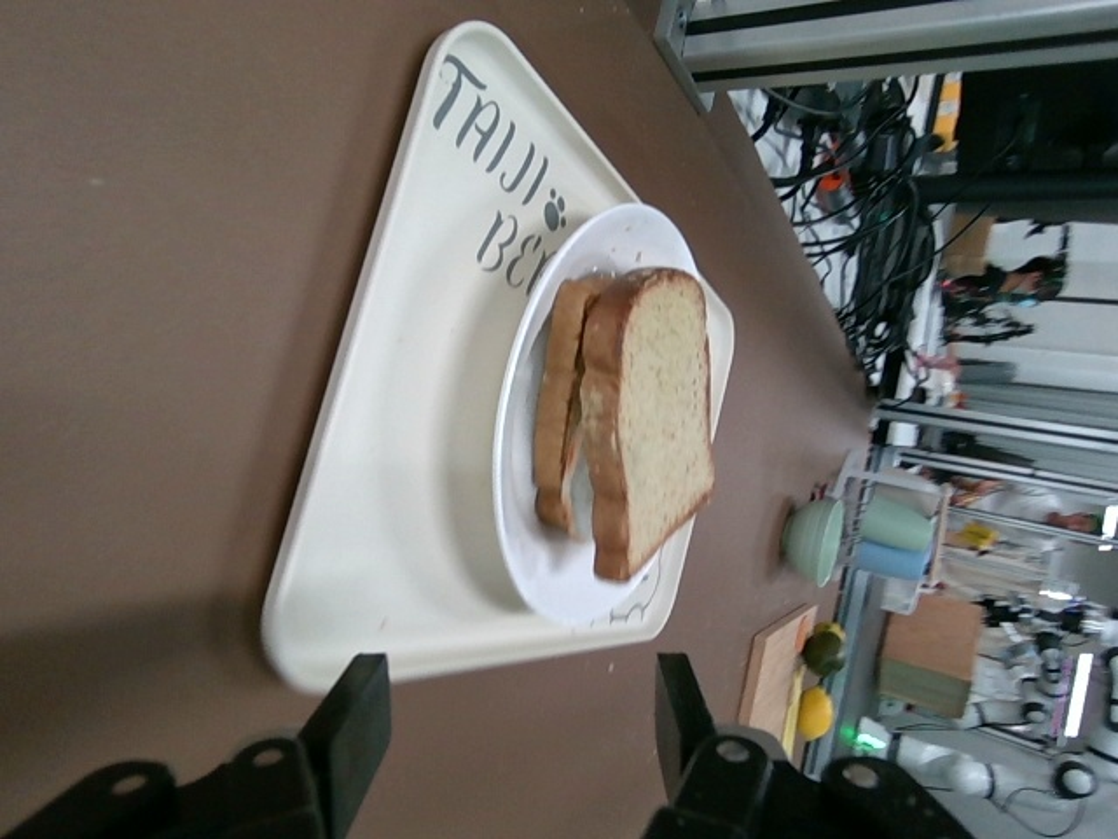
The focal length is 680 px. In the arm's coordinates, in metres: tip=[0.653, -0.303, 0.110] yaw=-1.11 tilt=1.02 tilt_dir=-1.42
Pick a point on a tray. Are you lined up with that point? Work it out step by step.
Tray: pixel (390, 567)
Going straight down, the gripper lands at: (227, 548)
Error right in the image ≈ 0.064 m
Error up in the image ≈ -0.041 m
Image right, in the arm's axes = (cos(yaw), sin(yaw)) = (cos(-1.11), sin(-1.11)) = (0.445, -0.896)
Image up, in the arm's axes = (-sin(yaw), cos(yaw)) = (0.896, 0.445)
Move = error right × image right + error up × image up = 0.064 × (0.445, -0.896) + (-0.041) × (0.896, 0.445) = (-0.008, -0.076) m
Goal = tip + move = (0.653, -0.303) + (-0.008, -0.076) = (0.645, -0.379) m
Distance to move = √((-0.008)² + (-0.076)²) = 0.076 m
Lined up (within 0.02 m)? 0.076 ≥ 0.02, so no
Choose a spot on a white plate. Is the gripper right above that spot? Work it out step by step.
White plate: pixel (631, 236)
Going straight down, the gripper lands at: (227, 548)
Error right in the image ≈ 0.241 m
Error up in the image ≈ 0.083 m
Image right, in the arm's axes = (cos(yaw), sin(yaw)) = (cos(-1.11), sin(-1.11)) = (0.445, -0.896)
Image up, in the arm's axes = (-sin(yaw), cos(yaw)) = (0.896, 0.445)
Move = error right × image right + error up × image up = 0.241 × (0.445, -0.896) + 0.083 × (0.896, 0.445) = (0.182, -0.179) m
Goal = tip + move = (0.653, -0.303) + (0.182, -0.179) = (0.835, -0.482) m
Distance to move = √(0.182² + (-0.179)²) = 0.255 m
Lined up (within 0.02 m)? 0.255 ≥ 0.02, so no
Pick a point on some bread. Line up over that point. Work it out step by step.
Bread: pixel (647, 353)
Going straight down, the gripper lands at: (227, 548)
Error right in the image ≈ 0.187 m
Error up in the image ≈ 0.033 m
Image right, in the arm's axes = (cos(yaw), sin(yaw)) = (cos(-1.11), sin(-1.11)) = (0.445, -0.896)
Image up, in the arm's axes = (-sin(yaw), cos(yaw)) = (0.896, 0.445)
Move = error right × image right + error up × image up = 0.187 × (0.445, -0.896) + 0.033 × (0.896, 0.445) = (0.113, -0.153) m
Goal = tip + move = (0.653, -0.303) + (0.113, -0.153) = (0.766, -0.456) m
Distance to move = √(0.113² + (-0.153)²) = 0.190 m
Already lined up (within 0.02 m)? 0.190 ≥ 0.02, so no
